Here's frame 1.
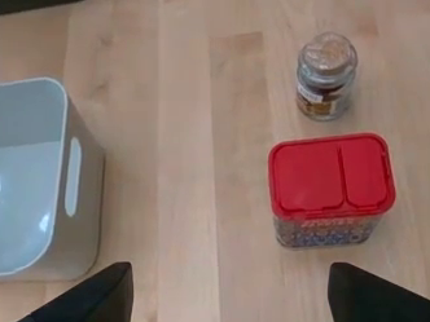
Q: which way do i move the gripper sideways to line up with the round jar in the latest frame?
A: right
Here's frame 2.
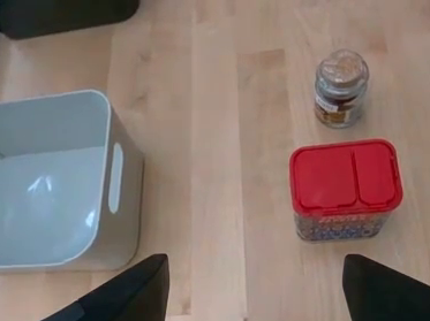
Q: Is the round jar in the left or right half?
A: right
